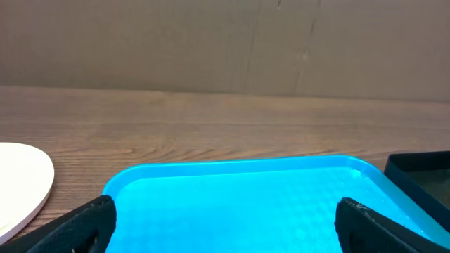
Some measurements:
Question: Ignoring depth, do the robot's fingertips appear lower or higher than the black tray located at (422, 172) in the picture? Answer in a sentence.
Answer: The robot's fingertips are lower in the picture.

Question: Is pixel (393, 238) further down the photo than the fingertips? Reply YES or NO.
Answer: YES.

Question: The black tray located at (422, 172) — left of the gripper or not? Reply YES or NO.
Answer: NO.

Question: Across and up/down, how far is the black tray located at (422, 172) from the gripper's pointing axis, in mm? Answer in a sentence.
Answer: The sideways and vertical offset from the gripper's axis to the black tray located at (422, 172) is 337mm right and 169mm down.

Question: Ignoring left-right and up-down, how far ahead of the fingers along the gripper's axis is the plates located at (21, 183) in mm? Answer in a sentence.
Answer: The plates located at (21, 183) lie ahead of the gripper tips, along the gripper axis, by 151mm.

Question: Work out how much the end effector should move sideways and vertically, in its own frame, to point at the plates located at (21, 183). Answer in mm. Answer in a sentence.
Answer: The alignment correction needed for the plates located at (21, 183) in the gripper's frame is 256mm left and 116mm down.

